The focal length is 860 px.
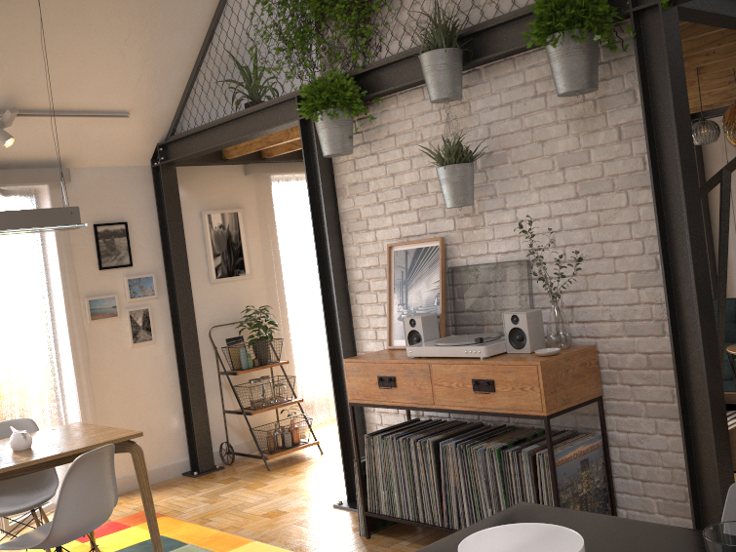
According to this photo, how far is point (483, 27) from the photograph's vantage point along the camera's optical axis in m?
4.11

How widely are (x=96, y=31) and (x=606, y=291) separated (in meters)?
3.54

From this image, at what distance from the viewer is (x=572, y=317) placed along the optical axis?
13.3 ft

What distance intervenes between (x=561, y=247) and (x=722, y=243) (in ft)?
2.31

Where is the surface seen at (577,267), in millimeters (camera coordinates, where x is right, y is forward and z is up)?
(963, 3994, 39)

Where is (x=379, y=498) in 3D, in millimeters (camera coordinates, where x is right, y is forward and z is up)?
(60, 4502, -1156)

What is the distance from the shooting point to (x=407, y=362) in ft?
13.8

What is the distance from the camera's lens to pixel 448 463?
4122mm

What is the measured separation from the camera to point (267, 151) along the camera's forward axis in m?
7.07

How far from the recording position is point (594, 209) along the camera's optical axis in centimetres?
389

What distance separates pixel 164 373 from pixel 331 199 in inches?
88.9

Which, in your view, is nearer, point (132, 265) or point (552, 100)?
point (552, 100)

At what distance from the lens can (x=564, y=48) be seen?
3594 millimetres

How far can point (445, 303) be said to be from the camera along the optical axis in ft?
15.1

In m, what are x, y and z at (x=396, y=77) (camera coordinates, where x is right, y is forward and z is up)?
(0.15, 4.63, 1.07)

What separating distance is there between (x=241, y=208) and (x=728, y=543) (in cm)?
611

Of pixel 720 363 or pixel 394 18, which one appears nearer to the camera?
pixel 720 363

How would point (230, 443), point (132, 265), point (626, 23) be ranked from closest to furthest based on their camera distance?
point (626, 23) → point (132, 265) → point (230, 443)

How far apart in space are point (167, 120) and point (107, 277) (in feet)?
4.03

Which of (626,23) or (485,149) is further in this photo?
(485,149)

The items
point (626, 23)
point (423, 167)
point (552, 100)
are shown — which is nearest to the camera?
point (626, 23)

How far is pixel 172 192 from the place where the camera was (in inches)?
255

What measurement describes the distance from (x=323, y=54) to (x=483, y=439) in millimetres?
2452
